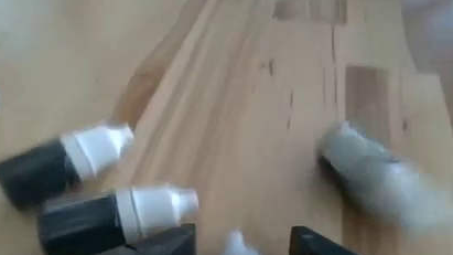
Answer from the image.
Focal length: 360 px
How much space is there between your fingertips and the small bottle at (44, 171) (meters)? 0.073 m.
